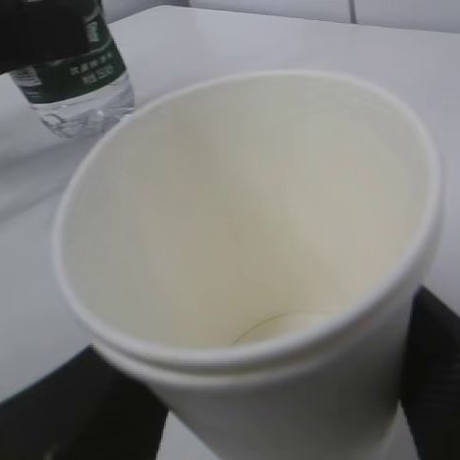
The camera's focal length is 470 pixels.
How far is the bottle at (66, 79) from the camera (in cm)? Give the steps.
Actual span ≈ 6.9 cm
Opposite edges: (31, 104), (116, 46)
Span in the image = √((116 − 31)² + (104 − 46)²) = 103 px
Depth = focal length × actual span ÷ span in the image = 470 × 6.9 ÷ 103 = 31.5 cm
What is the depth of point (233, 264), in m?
0.139
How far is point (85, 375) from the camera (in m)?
0.079
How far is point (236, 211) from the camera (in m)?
0.129
